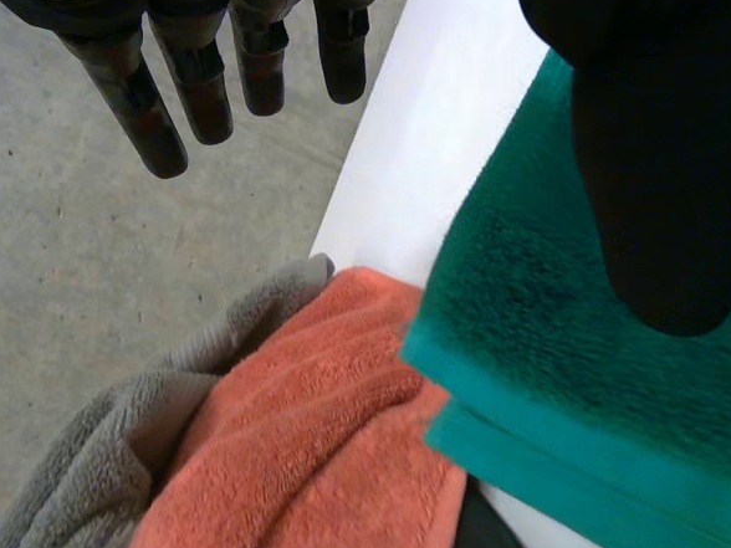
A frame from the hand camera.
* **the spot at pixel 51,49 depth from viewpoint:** 0.48 meters
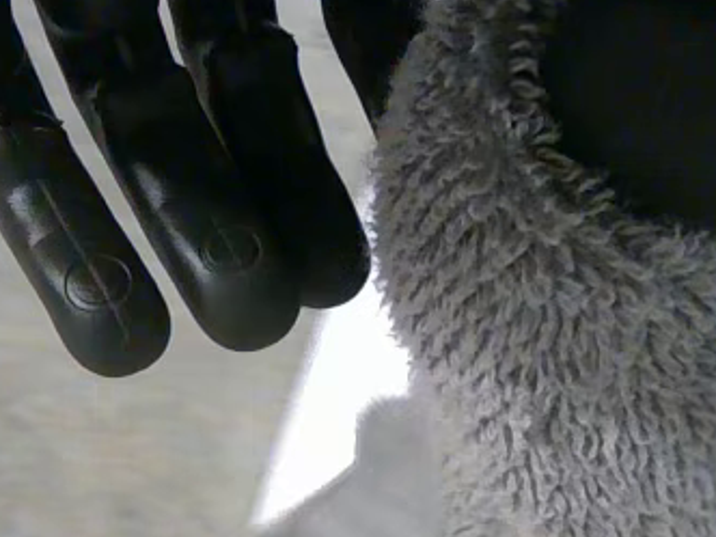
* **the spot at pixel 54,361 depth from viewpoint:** 0.63 meters
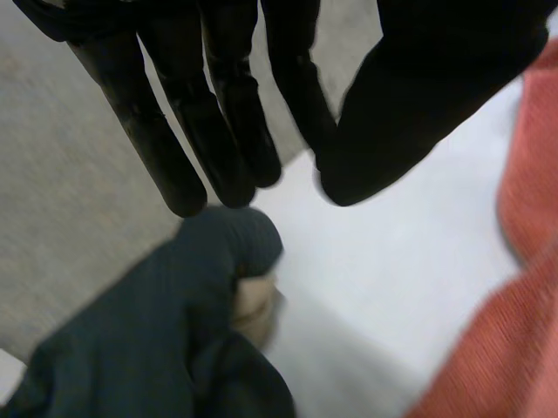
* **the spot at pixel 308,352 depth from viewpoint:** 0.30 meters
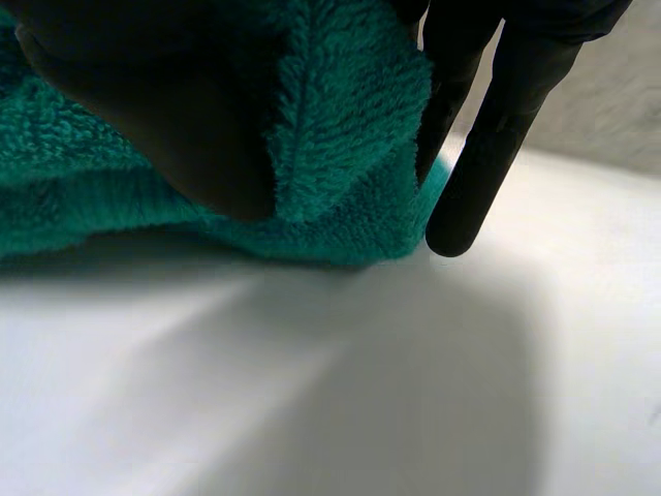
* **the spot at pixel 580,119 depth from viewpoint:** 0.53 meters
